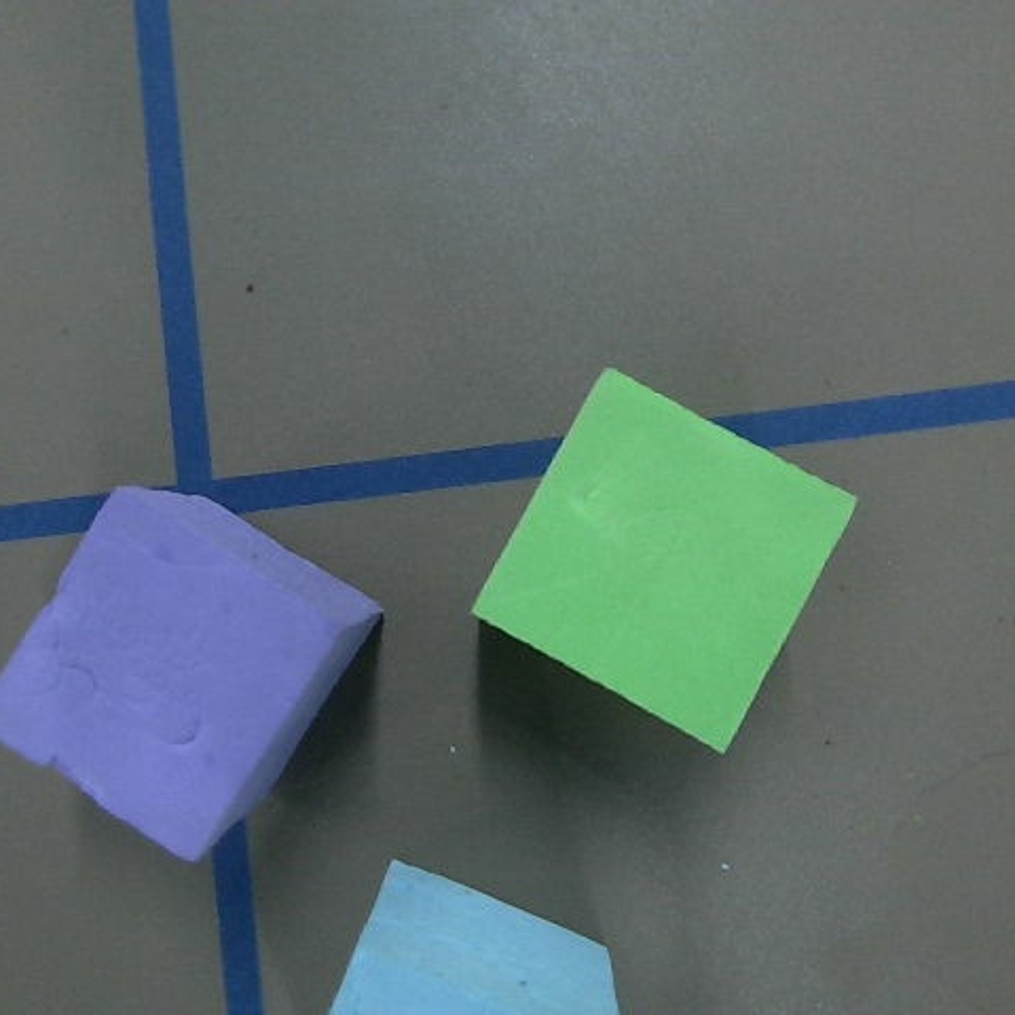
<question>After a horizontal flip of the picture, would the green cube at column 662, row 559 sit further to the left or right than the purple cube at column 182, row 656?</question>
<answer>left</answer>
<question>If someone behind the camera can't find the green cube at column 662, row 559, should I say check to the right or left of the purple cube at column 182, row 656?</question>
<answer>right</answer>
